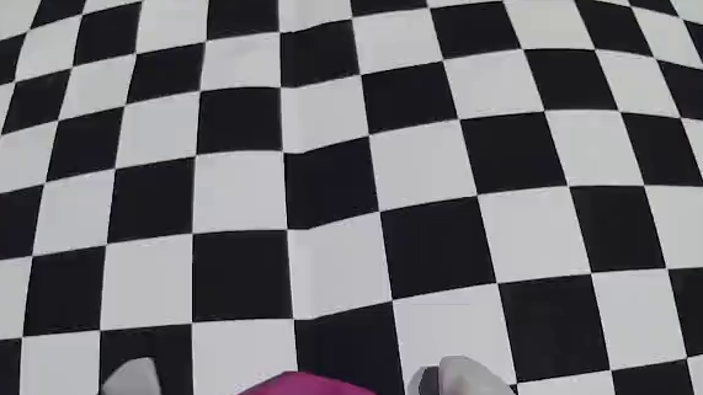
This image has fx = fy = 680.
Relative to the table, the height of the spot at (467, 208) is 0 mm.
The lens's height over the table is 118 mm.
